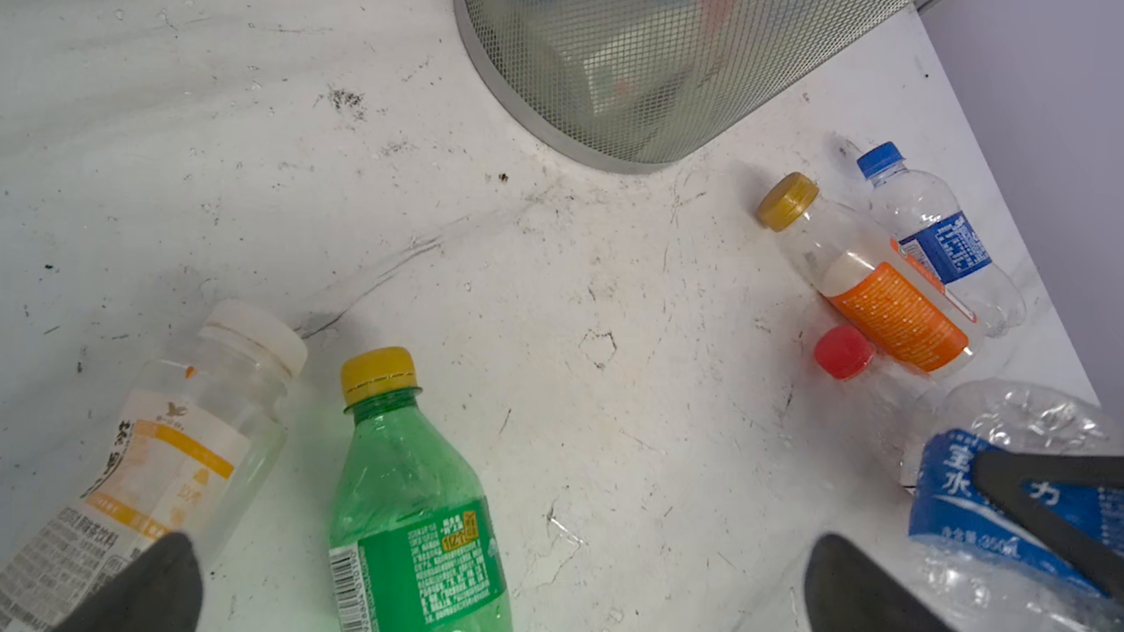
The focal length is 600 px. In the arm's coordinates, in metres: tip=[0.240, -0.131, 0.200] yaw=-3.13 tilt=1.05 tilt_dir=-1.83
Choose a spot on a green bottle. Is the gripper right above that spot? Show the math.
Green bottle: at (418, 572)
Going straight down, the gripper lands at: (304, 593)
Error right in the image ≈ 0.027 m
Error up in the image ≈ 0.005 m
Image right, in the arm's axes = (cos(yaw), sin(yaw)) = (cos(-3.13), sin(-3.13)) = (-1.000, -0.012)
Image up, in the arm's axes = (-sin(yaw), cos(yaw)) = (0.012, -1.000)
Move = error right × image right + error up × image up = 0.027 × (-1.000, -0.012) + 0.005 × (0.012, -1.000) = (-0.027, -0.005) m
Goal = tip + move = (0.240, -0.131) + (-0.027, -0.005) = (0.213, -0.136) m
Distance to move = √((-0.027)² + (-0.005)²) = 0.027 m
Lined up (within 0.02 m)? 0.027 ≥ 0.02, so no
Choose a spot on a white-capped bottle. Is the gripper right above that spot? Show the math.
White-capped bottle: at (150, 480)
Going straight down, the gripper lands at: (304, 593)
Error right in the image ≈ -0.060 m
Error up in the image ≈ 0.028 m
Image right, in the arm's axes = (cos(yaw), sin(yaw)) = (cos(-3.13), sin(-3.13)) = (-1.000, -0.012)
Image up, in the arm's axes = (-sin(yaw), cos(yaw)) = (0.012, -1.000)
Move = error right × image right + error up × image up = -0.060 × (-1.000, -0.012) + 0.028 × (0.012, -1.000) = (0.060, -0.027) m
Goal = tip + move = (0.240, -0.131) + (0.060, -0.027) = (0.300, -0.158) m
Distance to move = √(0.060² + (-0.027)²) = 0.066 m
Lined up (within 0.02 m)? 0.066 ≥ 0.02, so no
